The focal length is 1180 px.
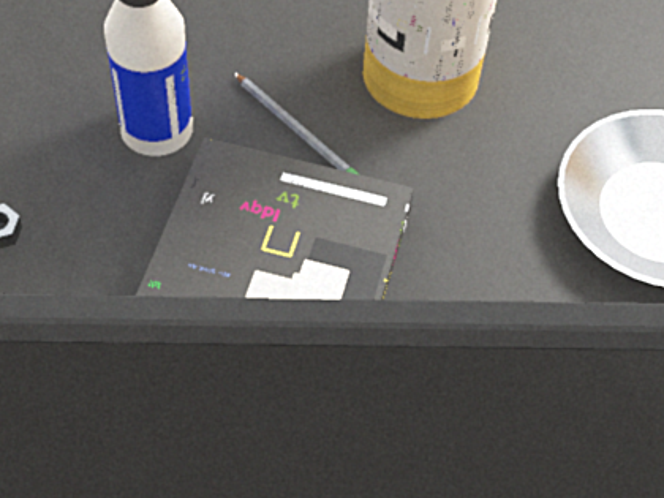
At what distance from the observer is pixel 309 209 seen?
2.611 ft

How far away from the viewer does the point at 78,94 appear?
0.880 meters

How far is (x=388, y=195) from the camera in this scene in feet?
2.643

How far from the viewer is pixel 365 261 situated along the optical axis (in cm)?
77.4

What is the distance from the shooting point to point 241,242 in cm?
77.8

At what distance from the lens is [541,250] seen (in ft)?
2.683
